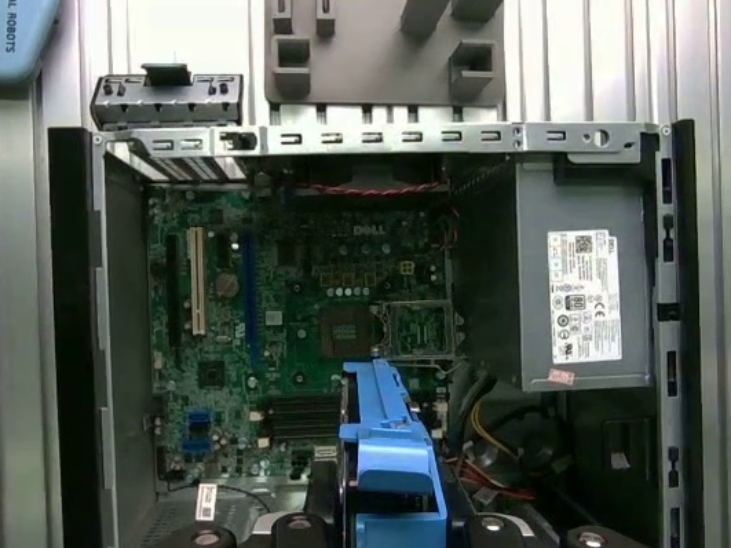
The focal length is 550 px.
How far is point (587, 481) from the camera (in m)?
0.439
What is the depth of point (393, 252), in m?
0.453
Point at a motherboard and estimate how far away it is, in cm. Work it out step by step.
Pixel: (278, 291)
Edge pixels: (152, 334), (456, 330)
Size in the image = sqrt((456 - 152)^2 + (334 - 330)^2) = 304 px
Actual size ≈ 24.5 cm
Distance = focal length * actual size / size in the image = 550 * 24.5 / 304 = 44.3 cm
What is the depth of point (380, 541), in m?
0.120
